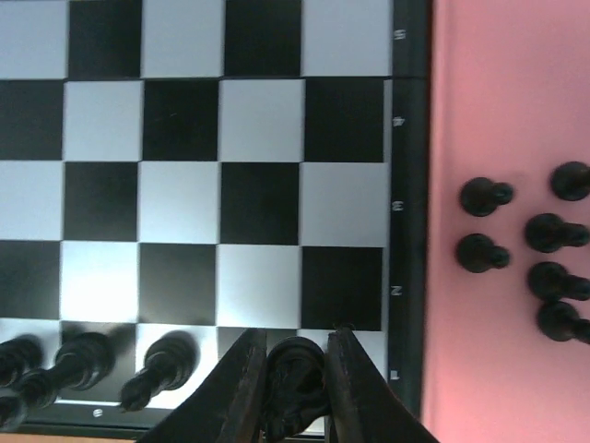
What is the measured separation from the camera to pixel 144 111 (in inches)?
5.54

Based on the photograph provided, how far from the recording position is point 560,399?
0.143 metres

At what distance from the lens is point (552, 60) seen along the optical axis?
144mm

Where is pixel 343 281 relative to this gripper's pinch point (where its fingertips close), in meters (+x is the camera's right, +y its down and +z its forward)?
(0.017, -0.011, 0.041)

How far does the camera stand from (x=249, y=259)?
138mm

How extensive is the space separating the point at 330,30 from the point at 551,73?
0.091m

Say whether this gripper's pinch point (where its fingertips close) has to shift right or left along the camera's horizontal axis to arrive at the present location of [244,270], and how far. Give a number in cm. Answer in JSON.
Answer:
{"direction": "left", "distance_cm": 2.0}

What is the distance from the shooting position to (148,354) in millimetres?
134

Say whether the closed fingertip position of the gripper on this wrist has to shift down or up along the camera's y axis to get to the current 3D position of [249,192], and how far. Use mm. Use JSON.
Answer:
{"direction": "up", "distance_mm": 45}

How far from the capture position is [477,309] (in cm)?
14.5

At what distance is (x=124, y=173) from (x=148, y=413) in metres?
0.094

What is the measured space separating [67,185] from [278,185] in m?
0.084

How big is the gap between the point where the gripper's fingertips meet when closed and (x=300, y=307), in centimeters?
4.2

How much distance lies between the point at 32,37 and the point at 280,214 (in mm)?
123

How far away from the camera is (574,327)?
12.9cm

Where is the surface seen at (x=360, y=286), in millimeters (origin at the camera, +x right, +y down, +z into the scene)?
(25, 25, 136)

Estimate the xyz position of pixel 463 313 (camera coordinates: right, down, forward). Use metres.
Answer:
(0.068, 0.037, 0.146)

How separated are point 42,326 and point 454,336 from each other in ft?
0.544

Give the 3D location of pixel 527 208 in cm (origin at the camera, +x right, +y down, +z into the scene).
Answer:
(9.4, -0.5, 14.4)

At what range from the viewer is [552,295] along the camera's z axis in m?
0.136

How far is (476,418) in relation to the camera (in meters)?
0.145

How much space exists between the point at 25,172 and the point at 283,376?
13.9 cm
